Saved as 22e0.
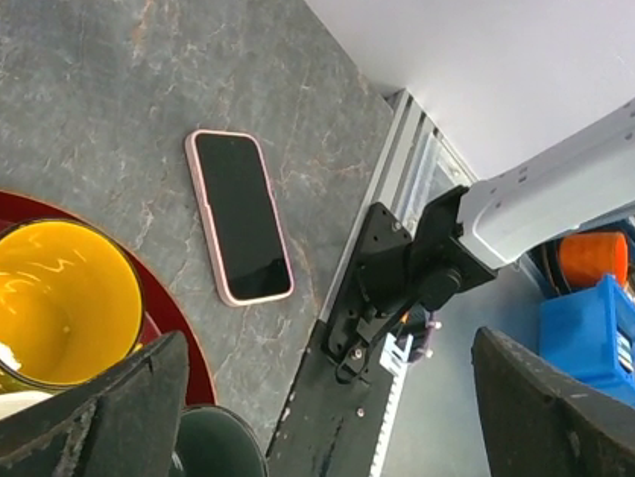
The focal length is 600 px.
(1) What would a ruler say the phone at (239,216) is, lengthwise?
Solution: around 15 cm
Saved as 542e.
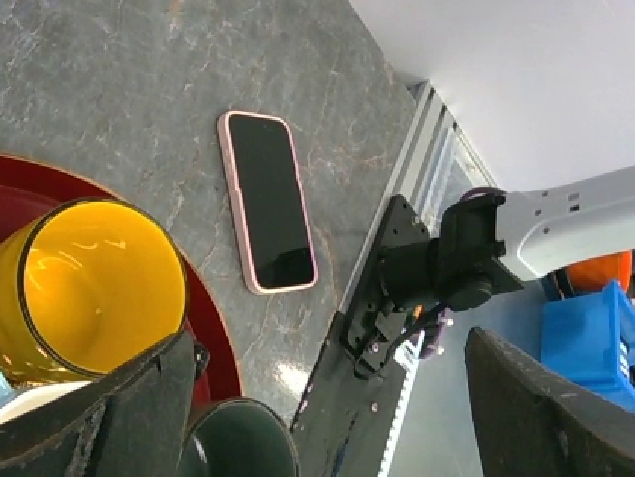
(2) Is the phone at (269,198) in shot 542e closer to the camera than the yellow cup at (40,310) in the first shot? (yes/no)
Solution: no
